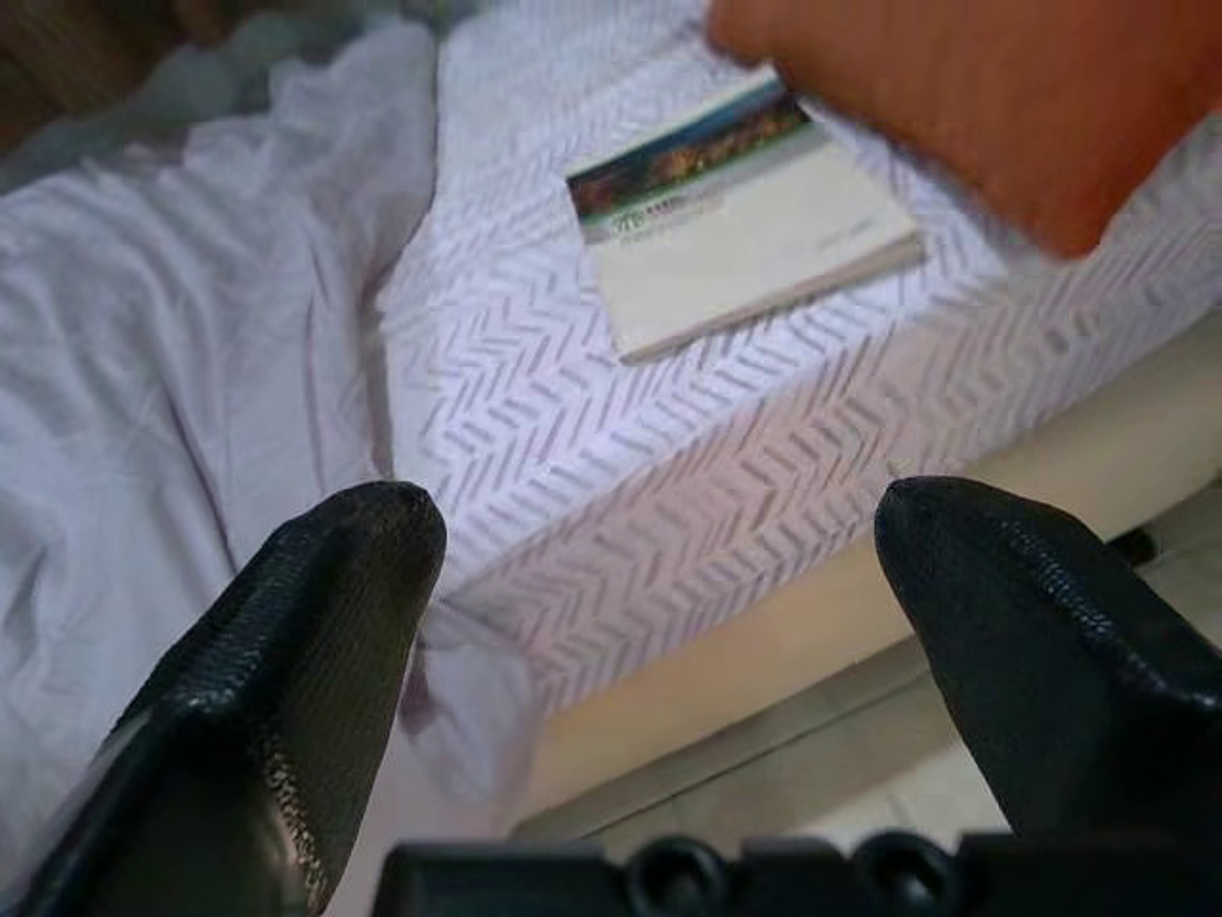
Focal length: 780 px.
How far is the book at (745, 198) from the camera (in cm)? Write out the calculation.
Real size ≈ 19.5 cm
Opposite edges: (592, 253), (853, 160)
Apparent size = √((853 - 592)² + (253 - 160)²) = 277 px
Depth = focal length × real size / apparent size = 780 × 19.5 / 277 = 54.9 cm
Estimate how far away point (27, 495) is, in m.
0.496
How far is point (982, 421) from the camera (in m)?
0.516
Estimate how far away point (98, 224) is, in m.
0.956
